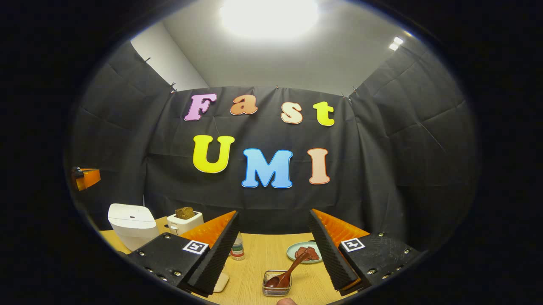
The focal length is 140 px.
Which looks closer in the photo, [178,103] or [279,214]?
[279,214]

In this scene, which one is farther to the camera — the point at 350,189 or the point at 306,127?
the point at 306,127

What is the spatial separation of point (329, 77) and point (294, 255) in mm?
3129

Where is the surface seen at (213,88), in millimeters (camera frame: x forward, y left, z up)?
(1194, 637, 812)

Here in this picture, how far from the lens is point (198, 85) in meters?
2.665

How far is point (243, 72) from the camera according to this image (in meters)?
2.512

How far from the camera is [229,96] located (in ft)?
3.738

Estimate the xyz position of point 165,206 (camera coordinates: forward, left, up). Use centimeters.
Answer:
(81.4, 92.7, -50.1)

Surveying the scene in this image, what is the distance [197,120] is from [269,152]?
719 millimetres

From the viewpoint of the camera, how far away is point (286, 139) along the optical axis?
1.045 metres

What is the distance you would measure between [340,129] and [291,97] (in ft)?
1.872

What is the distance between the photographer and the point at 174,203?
0.839 m

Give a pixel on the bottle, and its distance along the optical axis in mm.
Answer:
(238, 248), 407 mm

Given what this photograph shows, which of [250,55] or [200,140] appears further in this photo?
[250,55]

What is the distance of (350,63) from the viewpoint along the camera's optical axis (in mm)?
1651

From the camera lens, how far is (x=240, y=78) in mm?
2697

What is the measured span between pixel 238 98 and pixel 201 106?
372 millimetres

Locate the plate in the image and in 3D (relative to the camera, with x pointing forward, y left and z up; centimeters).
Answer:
[292, 250], at (49.9, -9.4, -52.7)

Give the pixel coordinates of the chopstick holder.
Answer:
(276,292)

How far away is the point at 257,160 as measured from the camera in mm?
987

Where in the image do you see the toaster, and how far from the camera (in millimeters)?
(183, 221), 458 millimeters
